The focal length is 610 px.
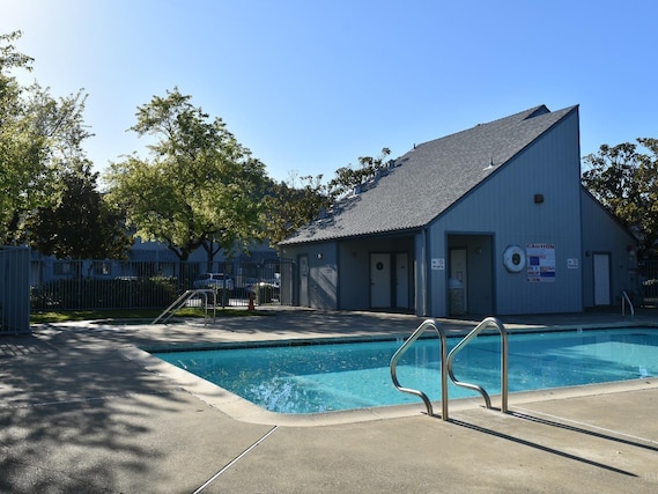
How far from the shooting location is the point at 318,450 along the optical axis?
15.8ft

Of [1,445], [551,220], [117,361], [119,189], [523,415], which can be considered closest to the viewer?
[1,445]

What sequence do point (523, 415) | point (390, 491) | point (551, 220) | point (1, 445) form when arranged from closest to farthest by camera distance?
point (390, 491) < point (1, 445) < point (523, 415) < point (551, 220)

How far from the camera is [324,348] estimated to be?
43.6 ft

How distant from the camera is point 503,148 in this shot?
21812 millimetres

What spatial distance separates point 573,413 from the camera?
20.0ft

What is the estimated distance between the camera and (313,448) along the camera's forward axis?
487 centimetres

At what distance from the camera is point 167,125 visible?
1067 inches

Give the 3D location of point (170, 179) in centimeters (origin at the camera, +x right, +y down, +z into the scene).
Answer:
(-691, -292, 2625)

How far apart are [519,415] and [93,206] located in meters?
23.8

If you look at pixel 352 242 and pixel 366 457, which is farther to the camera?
pixel 352 242

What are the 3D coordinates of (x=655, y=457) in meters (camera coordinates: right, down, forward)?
(2.47, 1.59, 4.65)

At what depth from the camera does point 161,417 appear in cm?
595

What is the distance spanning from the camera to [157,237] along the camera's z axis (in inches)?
1046

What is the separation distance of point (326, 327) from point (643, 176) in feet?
55.0

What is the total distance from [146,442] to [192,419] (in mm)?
869

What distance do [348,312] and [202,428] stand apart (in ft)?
55.6

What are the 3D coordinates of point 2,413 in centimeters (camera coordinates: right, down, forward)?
(-327, 167, 600)

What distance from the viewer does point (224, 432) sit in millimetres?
5382

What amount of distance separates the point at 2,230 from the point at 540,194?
1920 centimetres

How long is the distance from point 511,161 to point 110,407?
56.7 feet

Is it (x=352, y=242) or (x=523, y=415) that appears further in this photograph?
(x=352, y=242)

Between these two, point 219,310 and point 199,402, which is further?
point 219,310
